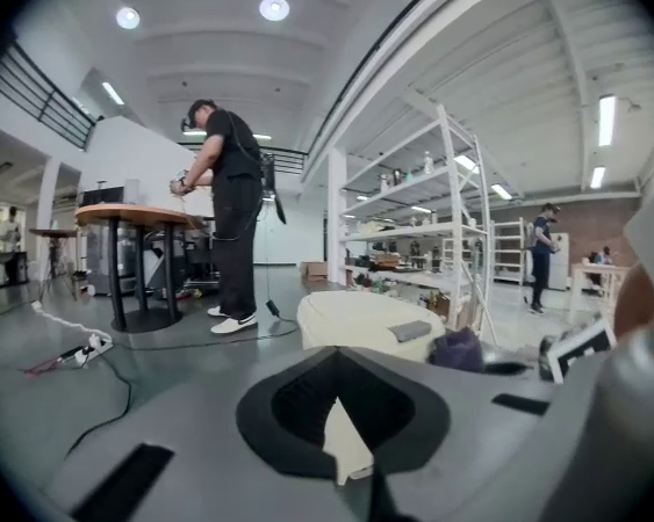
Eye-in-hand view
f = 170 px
Question: is the cloth at pixel (x=460, y=349) closer than 0.28 feet to the camera
Return JSON.
Answer: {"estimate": false}

Question: checking depth order, pixel (x=202, y=266) or the bin at pixel (x=350, y=314) nearer the camera? Return JSON.
Answer: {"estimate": "bin at pixel (x=350, y=314)"}

Question: Find the real distance, not the image one, between pixel (x=308, y=208) and the bin at pixel (x=350, y=314). (in feet) Return JSON.
Answer: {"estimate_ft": 20.8}

Question: How far away from the viewer does pixel (x=186, y=276) sit, in feet? Return JSON.
Answer: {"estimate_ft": 5.1}

Question: Along the viewing direction, how far away is pixel (x=308, y=208), in feet? Return JSON.
Answer: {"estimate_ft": 20.5}

Question: Estimate the distance from the camera to pixel (x=287, y=334). (in feet) Return JSON.
Answer: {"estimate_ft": 3.4}

